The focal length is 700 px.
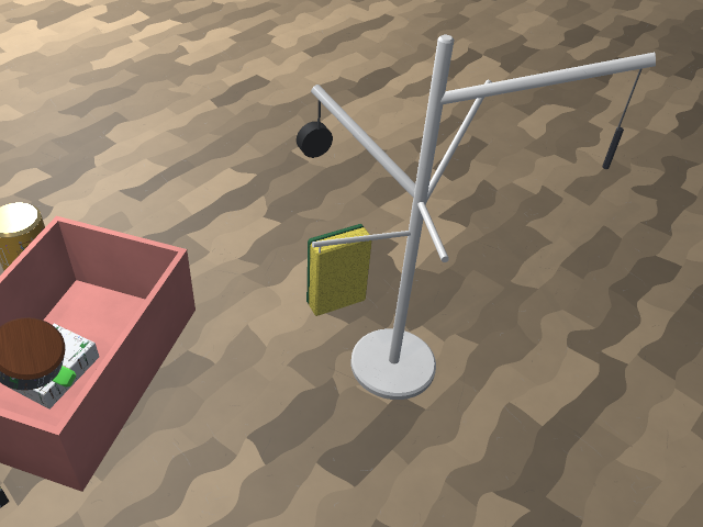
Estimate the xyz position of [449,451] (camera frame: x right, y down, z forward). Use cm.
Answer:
(12.0, 23.0, 86.4)

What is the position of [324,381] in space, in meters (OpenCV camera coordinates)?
(-0.036, 0.156, 0.927)

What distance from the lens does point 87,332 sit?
957 mm

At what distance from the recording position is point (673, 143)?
138.3 cm

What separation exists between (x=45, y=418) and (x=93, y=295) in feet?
0.692

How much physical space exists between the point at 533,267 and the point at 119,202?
686 millimetres

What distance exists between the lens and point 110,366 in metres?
0.785

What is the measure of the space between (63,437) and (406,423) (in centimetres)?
40.9

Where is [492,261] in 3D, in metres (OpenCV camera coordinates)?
(0.221, -0.003, 1.113)

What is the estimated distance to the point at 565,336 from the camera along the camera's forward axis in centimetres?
101.0

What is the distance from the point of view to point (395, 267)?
1091 millimetres

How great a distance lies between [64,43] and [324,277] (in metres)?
1.126

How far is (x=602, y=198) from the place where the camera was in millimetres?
1246

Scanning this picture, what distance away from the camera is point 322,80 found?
58.57 inches

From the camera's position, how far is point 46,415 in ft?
2.814

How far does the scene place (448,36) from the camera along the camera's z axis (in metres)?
0.626
